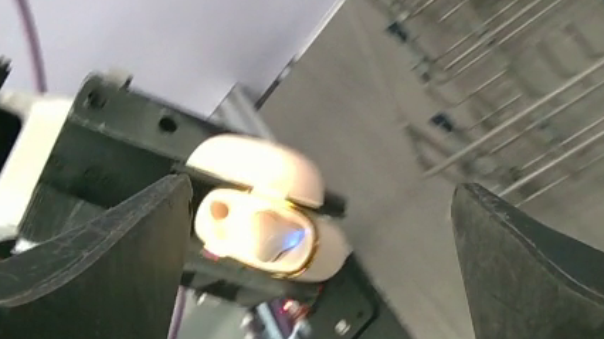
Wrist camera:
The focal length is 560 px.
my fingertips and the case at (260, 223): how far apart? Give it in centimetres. Roughly 3.1 centimetres.
